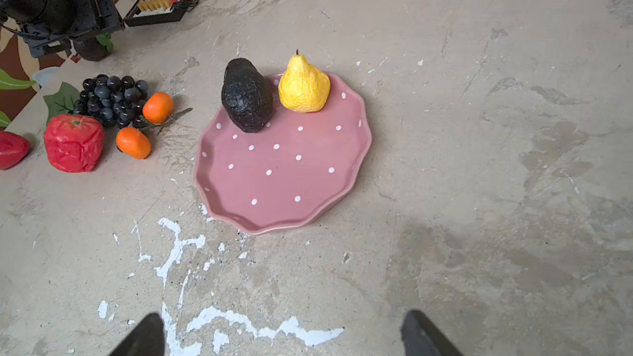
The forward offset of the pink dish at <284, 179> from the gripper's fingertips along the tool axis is 224 mm.
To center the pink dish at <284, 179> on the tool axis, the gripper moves 7 mm right and 92 mm down.
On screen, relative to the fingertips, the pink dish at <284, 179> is higher.
